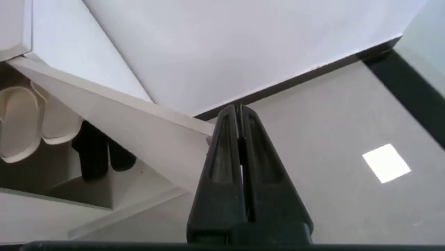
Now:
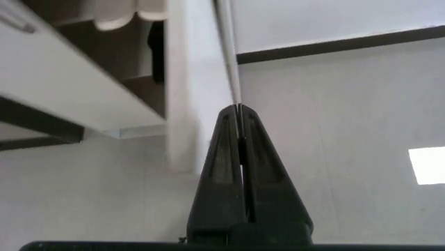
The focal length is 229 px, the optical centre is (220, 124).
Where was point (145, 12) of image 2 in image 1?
[51, 140]
